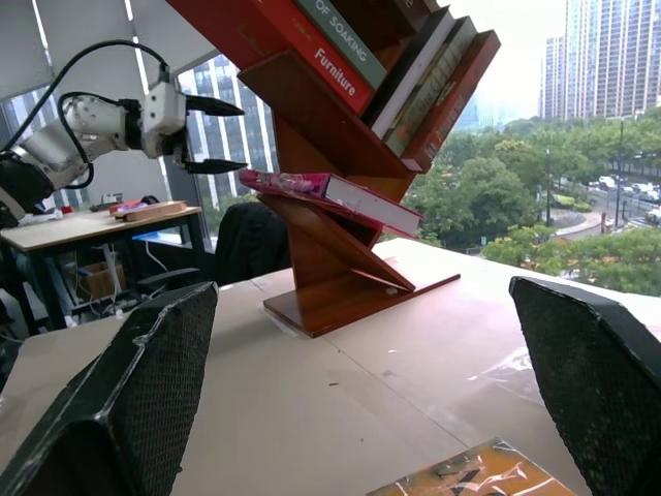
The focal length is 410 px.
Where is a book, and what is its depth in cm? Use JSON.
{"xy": [341, 196], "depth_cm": 39.8}
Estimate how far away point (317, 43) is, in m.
0.404
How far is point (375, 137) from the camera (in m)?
0.461
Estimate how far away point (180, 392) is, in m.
0.078
